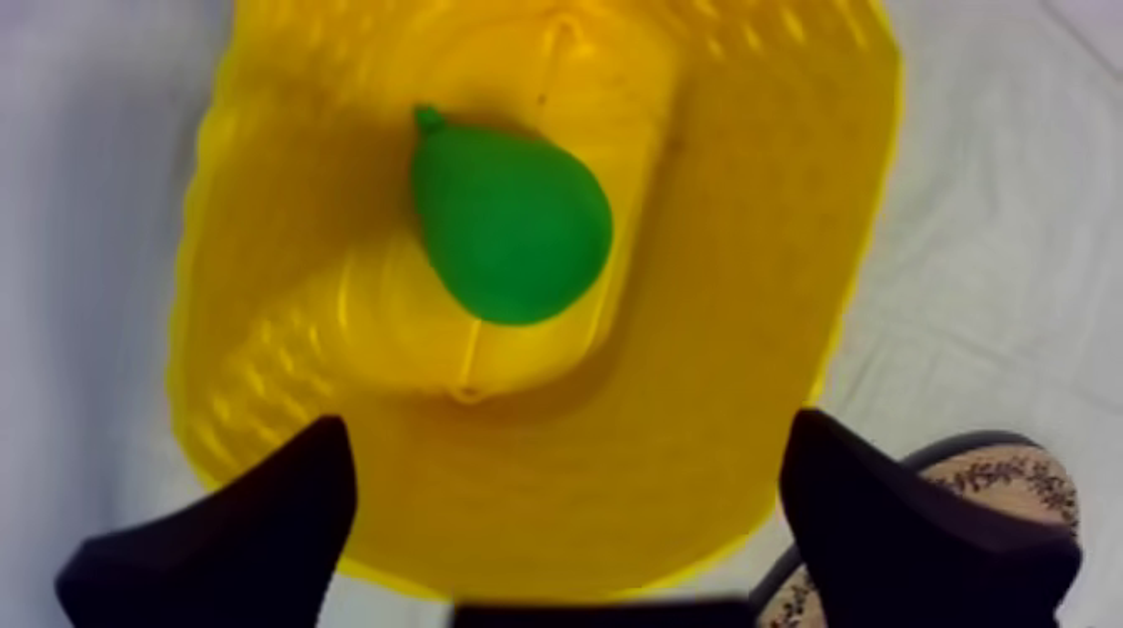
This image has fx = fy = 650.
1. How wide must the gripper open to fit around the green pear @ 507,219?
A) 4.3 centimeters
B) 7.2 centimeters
B
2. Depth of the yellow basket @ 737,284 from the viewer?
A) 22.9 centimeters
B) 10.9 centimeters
A
